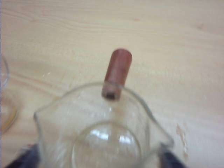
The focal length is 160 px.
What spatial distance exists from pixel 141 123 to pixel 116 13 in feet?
0.652

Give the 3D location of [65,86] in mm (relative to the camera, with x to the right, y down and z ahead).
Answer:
(-53, 3, 173)

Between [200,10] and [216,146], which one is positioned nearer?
[216,146]

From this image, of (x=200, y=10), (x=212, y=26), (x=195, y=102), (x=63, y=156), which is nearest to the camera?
(x=63, y=156)

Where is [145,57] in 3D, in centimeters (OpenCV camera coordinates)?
(3.9, -3.1, 19.5)

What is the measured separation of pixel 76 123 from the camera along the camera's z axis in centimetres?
14.4

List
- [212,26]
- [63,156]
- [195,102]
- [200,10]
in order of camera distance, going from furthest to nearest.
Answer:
1. [200,10]
2. [212,26]
3. [195,102]
4. [63,156]

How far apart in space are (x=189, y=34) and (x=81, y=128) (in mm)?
190

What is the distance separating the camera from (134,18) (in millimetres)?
254

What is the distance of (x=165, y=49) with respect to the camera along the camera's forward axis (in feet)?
0.669

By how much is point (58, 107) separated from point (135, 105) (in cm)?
7.5

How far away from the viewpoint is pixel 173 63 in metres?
0.187

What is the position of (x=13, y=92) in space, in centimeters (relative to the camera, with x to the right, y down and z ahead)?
(-10.7, 1.0, 17.0)

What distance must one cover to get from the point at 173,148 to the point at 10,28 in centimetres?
28.4

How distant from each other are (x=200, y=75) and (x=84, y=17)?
19.5cm

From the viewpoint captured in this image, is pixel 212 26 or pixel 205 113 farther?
pixel 212 26

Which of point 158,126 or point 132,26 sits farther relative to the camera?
point 132,26

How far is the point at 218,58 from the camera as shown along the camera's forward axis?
0.189 metres

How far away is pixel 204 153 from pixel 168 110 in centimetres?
4.3

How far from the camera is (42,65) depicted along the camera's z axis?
19.4 centimetres

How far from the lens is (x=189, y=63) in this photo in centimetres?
18.5

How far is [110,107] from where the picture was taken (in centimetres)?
15.4

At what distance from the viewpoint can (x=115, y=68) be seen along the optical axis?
126mm
